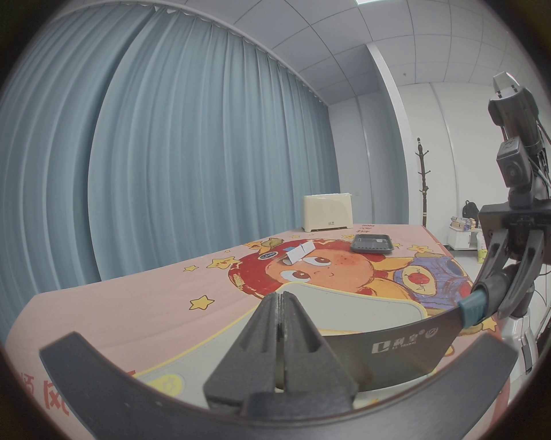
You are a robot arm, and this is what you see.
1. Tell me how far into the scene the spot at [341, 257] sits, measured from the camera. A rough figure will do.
About 32 centimeters.
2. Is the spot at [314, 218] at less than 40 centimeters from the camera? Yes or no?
no
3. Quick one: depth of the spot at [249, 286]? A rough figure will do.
24 centimeters.
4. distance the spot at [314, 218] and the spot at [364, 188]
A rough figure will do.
Approximately 238 centimeters.
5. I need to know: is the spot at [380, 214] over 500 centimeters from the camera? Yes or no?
no
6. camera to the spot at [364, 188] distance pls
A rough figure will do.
Its depth is about 244 centimeters.
